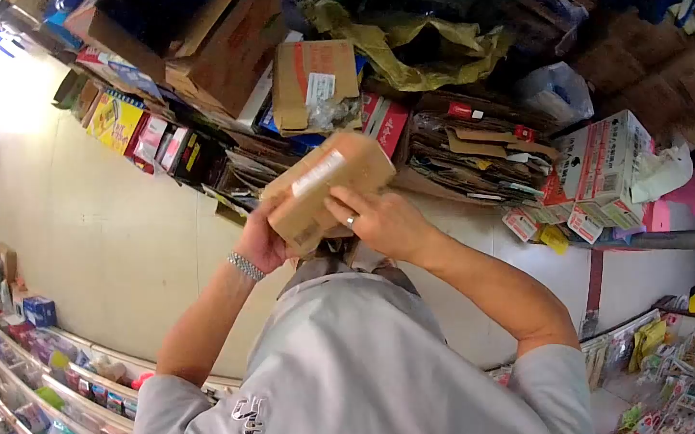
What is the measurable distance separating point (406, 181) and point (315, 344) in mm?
827

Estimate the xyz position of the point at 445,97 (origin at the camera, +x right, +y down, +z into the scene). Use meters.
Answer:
(0.328, -0.395, 0.885)

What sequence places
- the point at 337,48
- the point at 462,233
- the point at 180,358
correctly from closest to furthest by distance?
1. the point at 180,358
2. the point at 337,48
3. the point at 462,233

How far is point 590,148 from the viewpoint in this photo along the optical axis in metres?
0.80

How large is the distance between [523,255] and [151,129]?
203.9cm

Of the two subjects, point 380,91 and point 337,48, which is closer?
point 337,48

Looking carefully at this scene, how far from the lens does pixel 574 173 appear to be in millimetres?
878

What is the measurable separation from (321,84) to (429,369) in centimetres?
69.7

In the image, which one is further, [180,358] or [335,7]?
[335,7]

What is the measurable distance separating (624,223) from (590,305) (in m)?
1.25

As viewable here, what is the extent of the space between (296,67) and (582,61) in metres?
1.19

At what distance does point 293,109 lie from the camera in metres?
0.71

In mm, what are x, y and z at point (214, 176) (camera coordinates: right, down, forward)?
(-581, -176, 1195)

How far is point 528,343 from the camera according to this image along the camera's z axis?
12.37 inches

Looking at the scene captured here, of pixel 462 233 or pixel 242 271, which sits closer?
pixel 242 271

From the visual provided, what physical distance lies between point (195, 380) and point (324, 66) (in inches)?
30.65

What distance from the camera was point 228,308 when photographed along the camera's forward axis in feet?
1.34

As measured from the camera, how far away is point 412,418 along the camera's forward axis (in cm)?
20.3

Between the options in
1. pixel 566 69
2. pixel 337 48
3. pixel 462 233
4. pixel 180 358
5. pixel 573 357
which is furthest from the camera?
pixel 462 233

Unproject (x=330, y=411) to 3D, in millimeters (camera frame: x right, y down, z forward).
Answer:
(-14, 168, 213)

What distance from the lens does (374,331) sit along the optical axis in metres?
0.34

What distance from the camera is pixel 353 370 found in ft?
0.90

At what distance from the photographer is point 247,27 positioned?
23.29 inches
